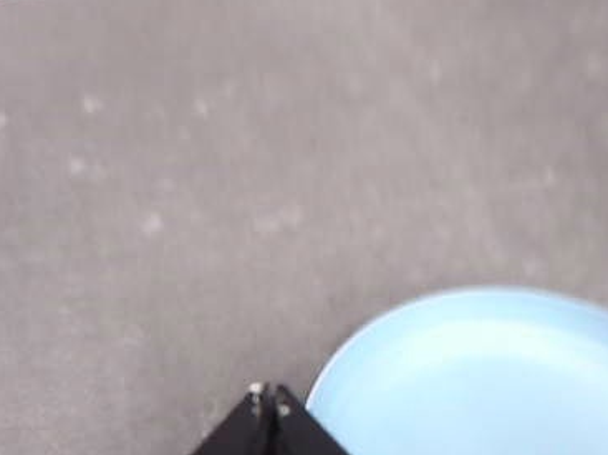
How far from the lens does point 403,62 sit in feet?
1.96

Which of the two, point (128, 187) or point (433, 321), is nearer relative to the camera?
point (433, 321)

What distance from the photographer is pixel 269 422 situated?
0.370 ft

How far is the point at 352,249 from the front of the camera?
44.2 centimetres

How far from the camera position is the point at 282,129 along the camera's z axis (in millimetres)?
529

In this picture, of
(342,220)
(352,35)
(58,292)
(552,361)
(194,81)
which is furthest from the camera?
(352,35)

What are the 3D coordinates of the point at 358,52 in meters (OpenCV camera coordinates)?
(0.043, -0.139, 0.606)

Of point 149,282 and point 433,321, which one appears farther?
point 149,282

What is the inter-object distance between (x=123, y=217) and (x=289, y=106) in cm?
15.9

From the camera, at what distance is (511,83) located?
1.887ft

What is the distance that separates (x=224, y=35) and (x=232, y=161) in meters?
0.17

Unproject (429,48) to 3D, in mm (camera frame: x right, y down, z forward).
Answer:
(100, -142, 611)

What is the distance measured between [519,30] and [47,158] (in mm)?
388

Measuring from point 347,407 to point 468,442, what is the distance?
5.6 cm

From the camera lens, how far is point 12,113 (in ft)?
1.77

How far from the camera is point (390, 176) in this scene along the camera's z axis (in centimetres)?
49.3

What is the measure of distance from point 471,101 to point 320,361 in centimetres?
26.4

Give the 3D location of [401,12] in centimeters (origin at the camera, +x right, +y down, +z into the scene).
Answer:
(8.3, -18.3, 65.4)

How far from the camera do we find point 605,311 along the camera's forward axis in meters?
0.41

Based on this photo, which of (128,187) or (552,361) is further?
(128,187)

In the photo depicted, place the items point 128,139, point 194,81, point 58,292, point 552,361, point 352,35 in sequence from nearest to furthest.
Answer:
point 552,361, point 58,292, point 128,139, point 194,81, point 352,35

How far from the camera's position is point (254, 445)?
105 millimetres

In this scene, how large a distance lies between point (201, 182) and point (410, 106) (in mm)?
168
